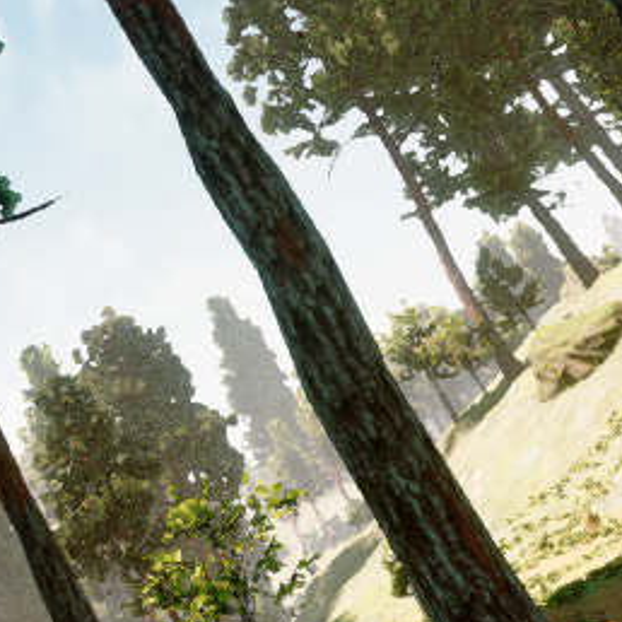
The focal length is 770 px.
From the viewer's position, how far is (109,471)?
47.7 m

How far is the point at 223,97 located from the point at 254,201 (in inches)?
45.2

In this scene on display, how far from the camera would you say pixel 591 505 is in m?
32.5

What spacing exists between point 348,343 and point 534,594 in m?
13.4

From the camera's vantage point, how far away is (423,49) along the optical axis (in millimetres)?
65233

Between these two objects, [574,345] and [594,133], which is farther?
[594,133]

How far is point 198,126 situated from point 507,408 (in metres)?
45.4

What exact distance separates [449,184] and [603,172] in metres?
11.9

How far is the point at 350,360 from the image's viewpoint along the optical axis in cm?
680

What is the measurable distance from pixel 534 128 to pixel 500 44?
1100 cm

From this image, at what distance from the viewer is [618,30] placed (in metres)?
53.6

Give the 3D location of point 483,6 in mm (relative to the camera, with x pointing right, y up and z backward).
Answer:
(12934, 24209, -63314)

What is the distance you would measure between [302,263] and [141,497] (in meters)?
40.4

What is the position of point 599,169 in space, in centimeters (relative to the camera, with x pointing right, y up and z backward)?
(2034, 1052, -6074)

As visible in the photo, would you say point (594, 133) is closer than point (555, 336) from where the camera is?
No

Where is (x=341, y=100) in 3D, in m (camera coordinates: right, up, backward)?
(1.77, 15.86, -58.28)

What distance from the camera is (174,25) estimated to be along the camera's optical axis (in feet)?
24.3

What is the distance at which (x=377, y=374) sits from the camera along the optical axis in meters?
6.86

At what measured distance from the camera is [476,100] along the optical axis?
62.7 m

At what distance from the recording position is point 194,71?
7361 millimetres
